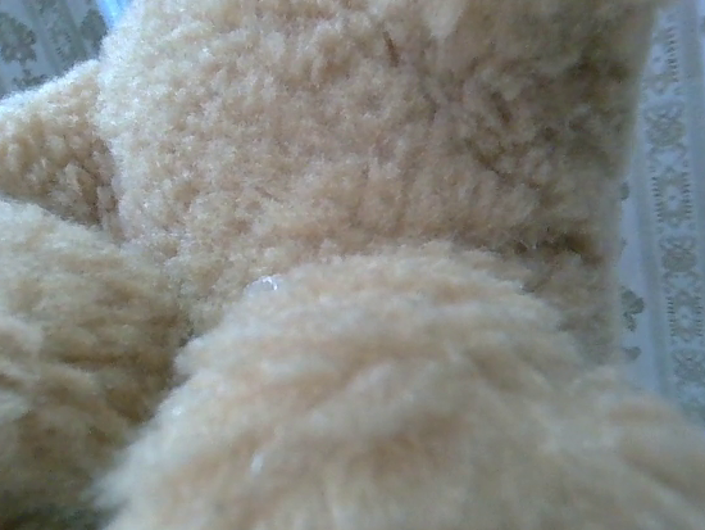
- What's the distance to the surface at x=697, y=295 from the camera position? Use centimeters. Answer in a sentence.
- Looking through the camera, the surface at x=697, y=295 is about 53.6 cm away.
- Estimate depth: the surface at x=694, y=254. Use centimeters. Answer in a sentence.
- The distance between the lens and the surface at x=694, y=254 is 52.5 cm.
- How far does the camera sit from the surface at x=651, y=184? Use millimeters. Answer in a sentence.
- The distance from the camera to the surface at x=651, y=184 is 523 mm.
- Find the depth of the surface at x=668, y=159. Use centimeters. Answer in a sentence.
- The distance between the lens and the surface at x=668, y=159 is 50.7 cm.
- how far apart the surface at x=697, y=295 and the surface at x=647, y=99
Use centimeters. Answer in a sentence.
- The straight-line distance between the surface at x=697, y=295 and the surface at x=647, y=99 is 21.3 cm.
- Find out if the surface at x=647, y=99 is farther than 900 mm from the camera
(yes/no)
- No
